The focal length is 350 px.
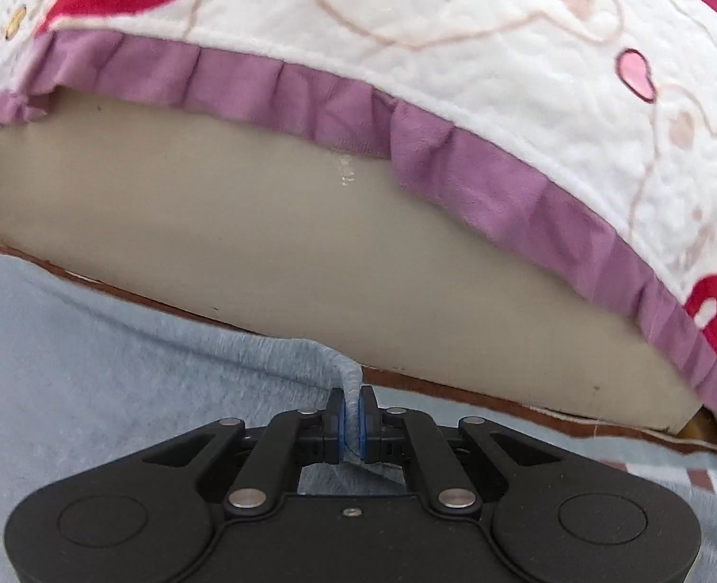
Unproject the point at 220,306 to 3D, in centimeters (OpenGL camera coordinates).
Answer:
(-11.6, -1.2, -27.6)

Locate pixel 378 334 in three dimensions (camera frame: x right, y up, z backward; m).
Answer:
(0.016, -0.034, -0.276)

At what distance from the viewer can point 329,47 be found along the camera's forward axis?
170mm

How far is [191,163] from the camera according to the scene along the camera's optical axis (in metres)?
0.220

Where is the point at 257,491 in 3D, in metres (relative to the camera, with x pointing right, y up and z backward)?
(-0.018, -0.036, -0.053)

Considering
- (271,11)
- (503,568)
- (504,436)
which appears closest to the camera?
(503,568)

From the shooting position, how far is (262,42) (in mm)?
166

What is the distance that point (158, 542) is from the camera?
3.6 cm

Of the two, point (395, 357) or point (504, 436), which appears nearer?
point (504, 436)

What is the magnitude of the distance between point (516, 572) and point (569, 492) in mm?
23

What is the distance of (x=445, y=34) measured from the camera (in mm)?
164

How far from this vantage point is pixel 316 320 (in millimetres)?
274

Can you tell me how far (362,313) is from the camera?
270 millimetres

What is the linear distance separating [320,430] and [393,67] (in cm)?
19.3

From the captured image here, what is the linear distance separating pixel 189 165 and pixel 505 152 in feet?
0.701

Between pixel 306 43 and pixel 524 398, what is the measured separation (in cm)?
33.4

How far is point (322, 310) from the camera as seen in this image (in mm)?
271

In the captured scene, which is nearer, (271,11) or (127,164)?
(271,11)

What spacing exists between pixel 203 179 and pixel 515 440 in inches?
9.67

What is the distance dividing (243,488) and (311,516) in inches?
0.56

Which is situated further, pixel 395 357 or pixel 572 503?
pixel 395 357

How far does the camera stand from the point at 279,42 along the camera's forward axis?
167mm

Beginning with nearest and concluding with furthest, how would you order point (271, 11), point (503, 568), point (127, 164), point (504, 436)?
1. point (503, 568)
2. point (504, 436)
3. point (271, 11)
4. point (127, 164)
